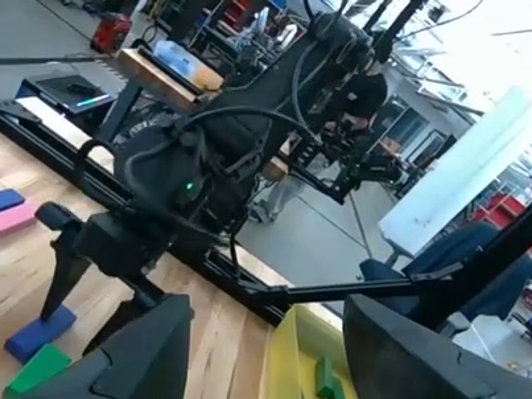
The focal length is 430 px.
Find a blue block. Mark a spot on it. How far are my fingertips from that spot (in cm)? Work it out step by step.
Where the fingertips would meet: at (272, 316), depth ≈ 11.0 cm
Blue block: at (40, 332), depth ≈ 41.6 cm
Forward = object depth − fingertip depth = 41.6 − 11.0 = 30.6 cm
Right of the fingertips ≈ -19.8 cm
Down from the fingertips ≈ 7.0 cm
Straight-line distance = √(forward² + right² + down²) = √(30.6² + (-19.8)² + 7.0²) = 37.1 cm
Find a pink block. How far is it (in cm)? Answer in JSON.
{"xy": [13, 218], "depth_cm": 50.6}
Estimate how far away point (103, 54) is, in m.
4.366
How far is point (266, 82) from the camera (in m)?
0.446
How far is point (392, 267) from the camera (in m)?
2.745
